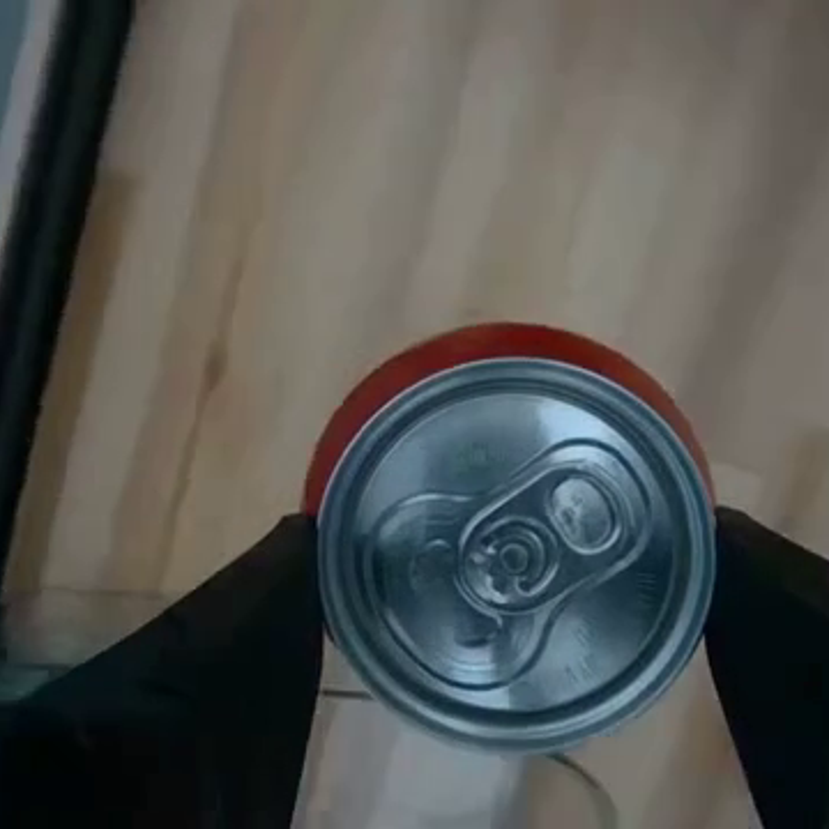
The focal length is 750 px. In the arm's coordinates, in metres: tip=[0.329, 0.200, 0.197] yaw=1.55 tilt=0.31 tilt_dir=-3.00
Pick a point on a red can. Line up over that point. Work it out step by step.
Red can: pixel (514, 565)
Where the gripper would land: (491, 551)
Offset right in the image ~ 0.003 m
Offset up in the image ~ 0.001 m
Image right, in the arm's axes = (cos(yaw), sin(yaw)) = (cos(1.55), sin(1.55)) = (0.021, 1.000)
Image up, in the arm's axes = (-sin(yaw), cos(yaw)) = (-1.000, 0.021)
Move = offset right * image right + offset up * image up = 0.003 * (0.021, 1.000) + 0.001 * (-1.000, 0.021) = (-0.001, 0.003) m
Goal = tip + move = (0.329, 0.200) + (-0.001, 0.003) = (0.328, 0.203) m
Length of the move = sqrt((-0.001)**2 + 0.003**2) = 0.003 m
Lined up before the move (within 0.02 m)? 0.003 < 0.02, so yes
